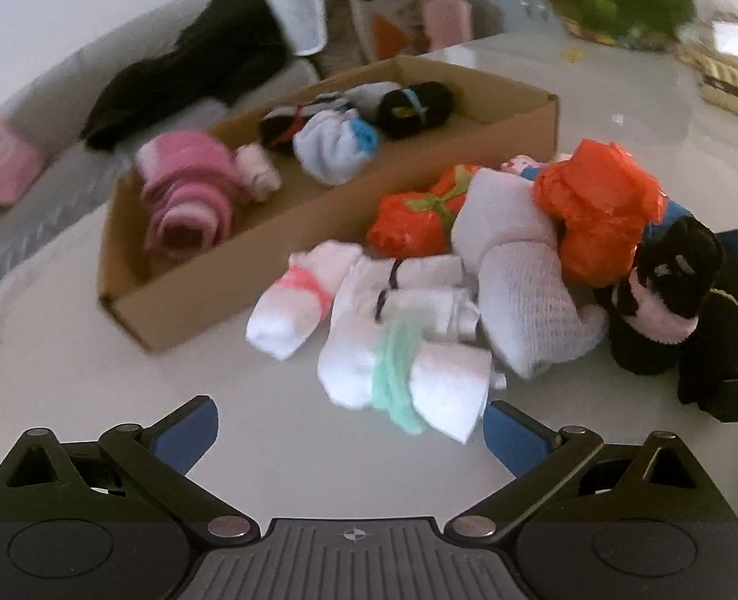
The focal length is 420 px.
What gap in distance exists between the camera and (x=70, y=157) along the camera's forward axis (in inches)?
41.04

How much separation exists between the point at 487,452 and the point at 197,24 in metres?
1.486

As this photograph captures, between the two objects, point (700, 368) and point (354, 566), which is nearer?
point (354, 566)

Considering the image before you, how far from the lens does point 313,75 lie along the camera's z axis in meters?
1.070

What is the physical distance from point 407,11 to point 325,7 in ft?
1.704

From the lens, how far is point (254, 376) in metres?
0.201

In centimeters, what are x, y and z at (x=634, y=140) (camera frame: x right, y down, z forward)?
(23.2, -13.9, 28.8)

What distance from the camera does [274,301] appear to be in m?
0.191

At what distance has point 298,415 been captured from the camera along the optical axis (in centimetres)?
18.1

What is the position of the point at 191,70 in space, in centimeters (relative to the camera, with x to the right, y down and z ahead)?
(-49.0, -64.8, 95.6)

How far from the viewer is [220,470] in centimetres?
16.7

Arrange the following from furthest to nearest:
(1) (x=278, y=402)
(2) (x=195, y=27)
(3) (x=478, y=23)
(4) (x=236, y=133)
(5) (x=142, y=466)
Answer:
(3) (x=478, y=23), (2) (x=195, y=27), (4) (x=236, y=133), (1) (x=278, y=402), (5) (x=142, y=466)

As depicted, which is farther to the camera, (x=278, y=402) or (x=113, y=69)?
(x=113, y=69)

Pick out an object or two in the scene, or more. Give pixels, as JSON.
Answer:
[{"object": "green band", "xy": [401, 381]}]

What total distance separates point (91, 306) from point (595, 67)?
0.641 metres

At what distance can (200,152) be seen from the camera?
273mm

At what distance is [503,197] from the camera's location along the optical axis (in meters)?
0.172

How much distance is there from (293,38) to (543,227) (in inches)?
45.30
